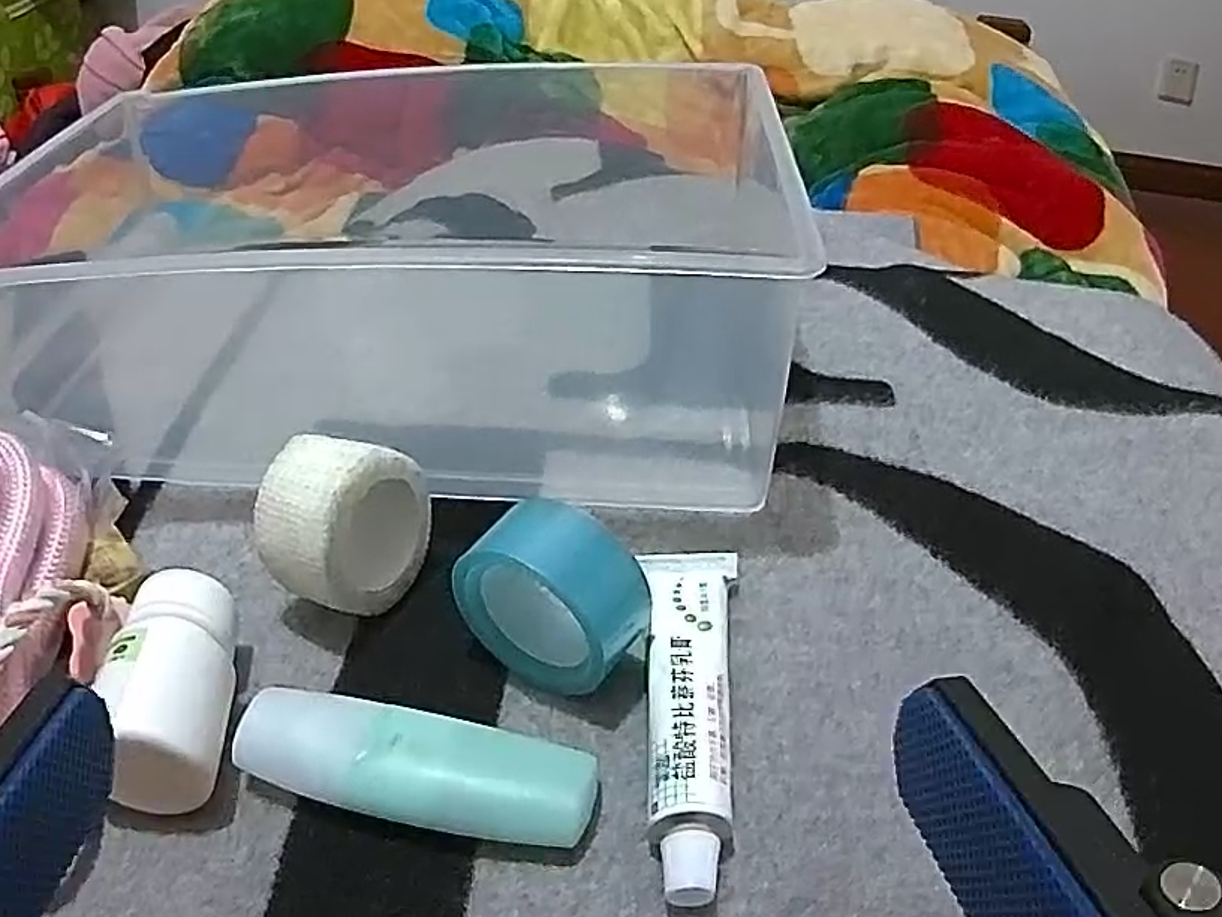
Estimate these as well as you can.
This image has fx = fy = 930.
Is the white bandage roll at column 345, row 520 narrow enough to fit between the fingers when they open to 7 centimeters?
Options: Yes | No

Yes

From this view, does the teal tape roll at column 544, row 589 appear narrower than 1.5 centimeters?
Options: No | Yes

No

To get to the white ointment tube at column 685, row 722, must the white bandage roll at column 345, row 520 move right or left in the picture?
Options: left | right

right

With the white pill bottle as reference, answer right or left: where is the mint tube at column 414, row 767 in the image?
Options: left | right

right

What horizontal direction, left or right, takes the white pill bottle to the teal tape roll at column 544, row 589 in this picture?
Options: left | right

right

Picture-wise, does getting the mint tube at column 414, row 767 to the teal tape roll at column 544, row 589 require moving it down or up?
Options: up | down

up

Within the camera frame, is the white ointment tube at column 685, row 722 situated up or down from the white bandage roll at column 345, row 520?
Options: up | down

down

